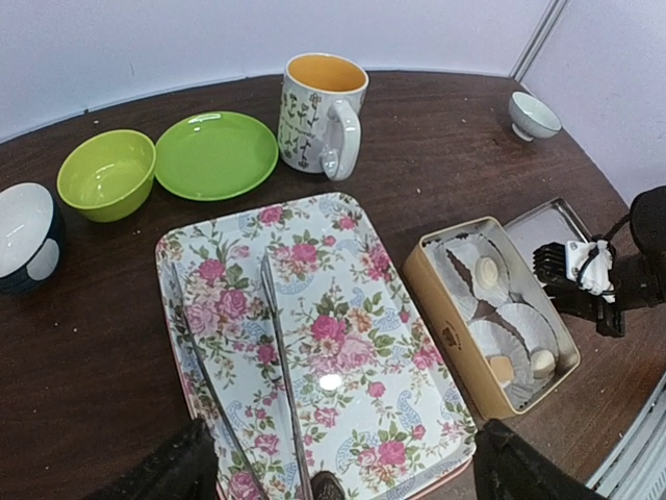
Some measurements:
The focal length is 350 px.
The camera is separated from the surface at 605,121 by 61.3 cm.
The surface at 325,24 appears at a camera distance of 49.1 cm.
In this image, the depth of the surface at 319,175 is roughly 41.1 cm.
The distance from the surface at 481,233 to the surface at 319,175 is 20.3 cm.
Taking depth into account, the surface at 639,381 and the surface at 138,241 are 66.0 cm apart.
From the viewpoint of this photo, the surface at 255,398 is 26.3 cm away.
The surface at 481,233 sits 38.9 cm from the camera.
